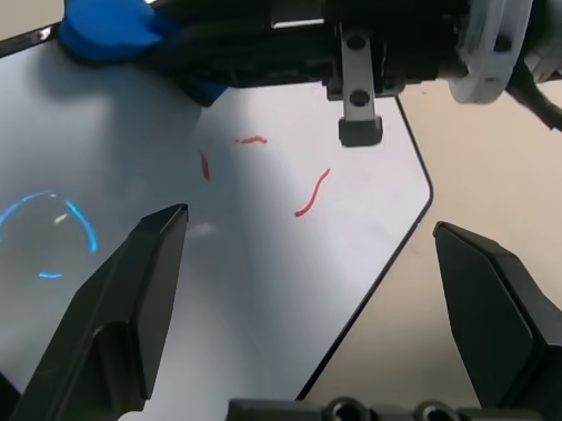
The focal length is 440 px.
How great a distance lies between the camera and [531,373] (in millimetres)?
83

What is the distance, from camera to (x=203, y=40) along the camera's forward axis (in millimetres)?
169

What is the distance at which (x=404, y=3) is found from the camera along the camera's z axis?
141mm

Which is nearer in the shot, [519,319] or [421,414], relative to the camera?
[421,414]

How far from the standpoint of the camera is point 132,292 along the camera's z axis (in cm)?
8.4

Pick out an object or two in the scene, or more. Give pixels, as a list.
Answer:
- eraser (103, 27)

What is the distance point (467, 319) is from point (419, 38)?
9.4cm

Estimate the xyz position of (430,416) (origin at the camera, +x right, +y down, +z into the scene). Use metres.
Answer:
(0.021, 0.028, 0.060)

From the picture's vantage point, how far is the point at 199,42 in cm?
17.0

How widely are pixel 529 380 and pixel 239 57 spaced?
139 millimetres

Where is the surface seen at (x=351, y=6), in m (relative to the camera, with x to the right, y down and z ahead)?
(0.023, -0.067, 0.144)

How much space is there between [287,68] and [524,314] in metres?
0.118

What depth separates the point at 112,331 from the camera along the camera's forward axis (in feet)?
0.256

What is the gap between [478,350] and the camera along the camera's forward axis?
0.101 m

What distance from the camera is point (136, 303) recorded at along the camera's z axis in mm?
82

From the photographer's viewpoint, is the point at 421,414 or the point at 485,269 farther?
the point at 485,269

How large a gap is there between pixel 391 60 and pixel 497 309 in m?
0.096
